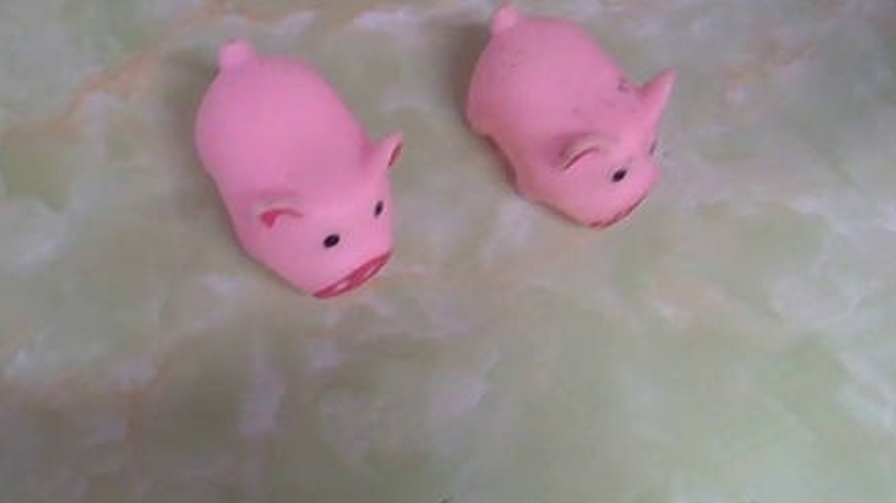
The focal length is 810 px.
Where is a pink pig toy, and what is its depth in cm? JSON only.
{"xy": [301, 176], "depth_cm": 14.3}
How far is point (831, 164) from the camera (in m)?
0.203
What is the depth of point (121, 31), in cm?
17.3
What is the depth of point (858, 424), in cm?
18.0
